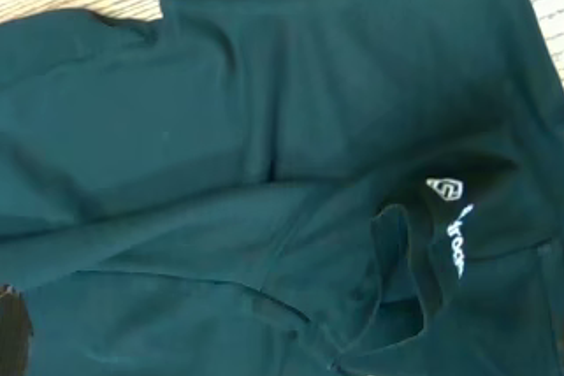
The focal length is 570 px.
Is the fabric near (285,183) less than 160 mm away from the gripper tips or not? no
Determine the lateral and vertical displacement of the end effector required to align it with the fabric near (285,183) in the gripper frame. 7 mm left; 116 mm down
